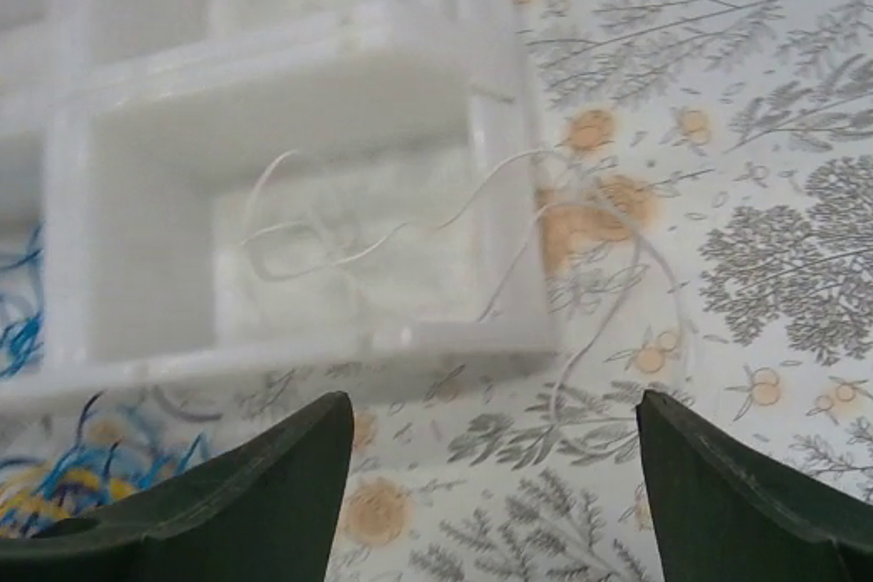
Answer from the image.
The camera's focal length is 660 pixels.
What about the white tray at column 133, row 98, within 10cm of the jaw tips? Write 1 for yes and 0 for no.
0

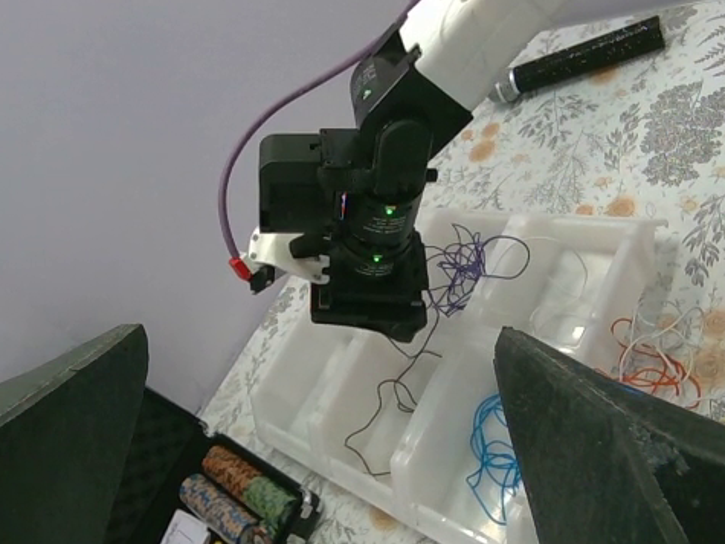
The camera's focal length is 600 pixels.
What about the white tray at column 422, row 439, within 99cm of the jaw tips? Write 1 for yes and 0 for no.
1

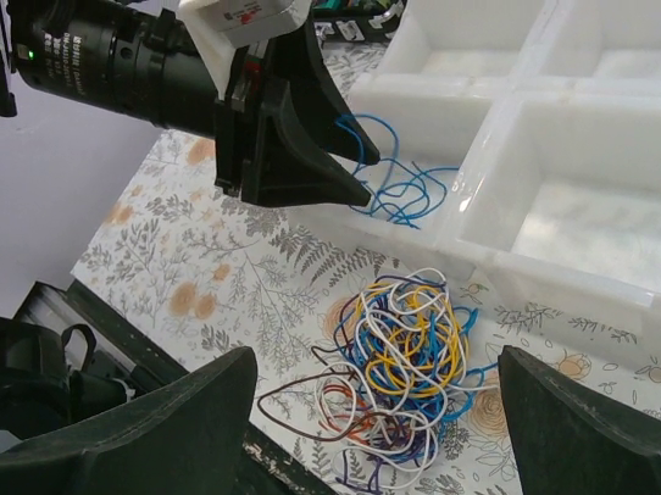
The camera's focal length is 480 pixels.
What about the white tray at column 609, row 201, within 60cm of the jaw tips? Write 1 for yes and 0 for no.
1

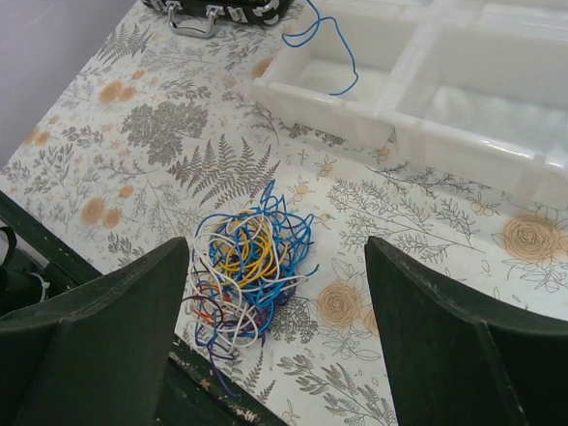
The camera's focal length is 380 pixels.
What about the white tray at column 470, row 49, within 10cm of the jaw tips? Write 1 for yes and 0 for no.
0

